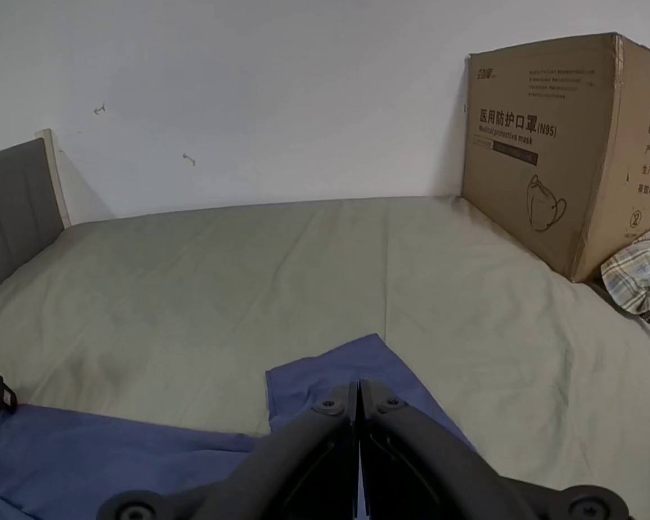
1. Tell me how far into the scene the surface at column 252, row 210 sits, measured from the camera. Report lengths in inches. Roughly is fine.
38in
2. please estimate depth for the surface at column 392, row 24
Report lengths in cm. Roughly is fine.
78cm
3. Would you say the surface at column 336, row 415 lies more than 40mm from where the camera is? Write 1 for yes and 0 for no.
1
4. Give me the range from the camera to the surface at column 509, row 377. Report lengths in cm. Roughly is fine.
34cm
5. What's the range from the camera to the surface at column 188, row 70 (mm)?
828mm
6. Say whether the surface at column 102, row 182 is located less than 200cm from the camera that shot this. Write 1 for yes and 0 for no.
1
